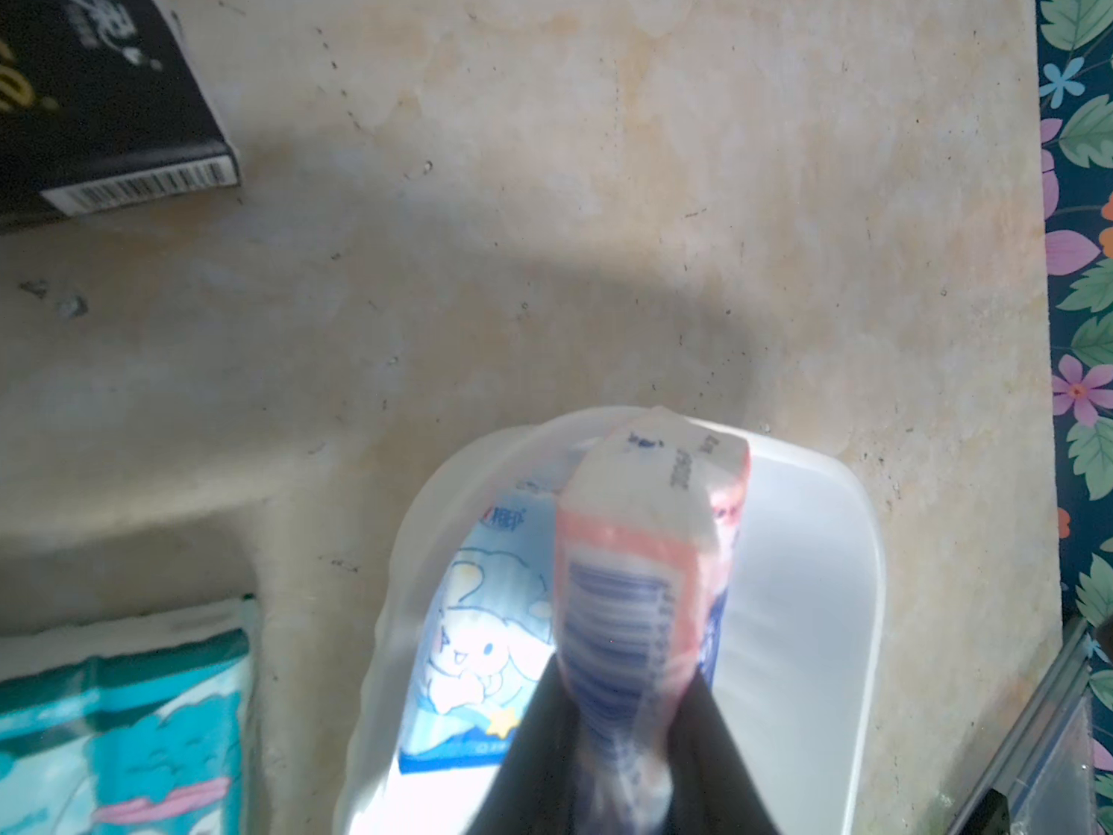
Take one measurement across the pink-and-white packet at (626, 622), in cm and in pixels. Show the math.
Actual size ≈ 2.2 cm
Opposite edges: (553, 607), (702, 639)
Apparent size = sqrt((702 - 553)^2 + (639 - 607)^2) = 152 px
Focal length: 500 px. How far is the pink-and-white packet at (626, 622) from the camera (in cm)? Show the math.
Depth = focal length * actual size / apparent size = 500 * 2.2 / 152 = 7.2 cm
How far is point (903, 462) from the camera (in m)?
0.300
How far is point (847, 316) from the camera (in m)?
0.263
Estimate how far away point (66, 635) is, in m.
0.107
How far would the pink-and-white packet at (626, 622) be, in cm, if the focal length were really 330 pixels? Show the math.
Depth = focal length * actual size / apparent size = 330 * 2.2 / 152 = 4.8 cm
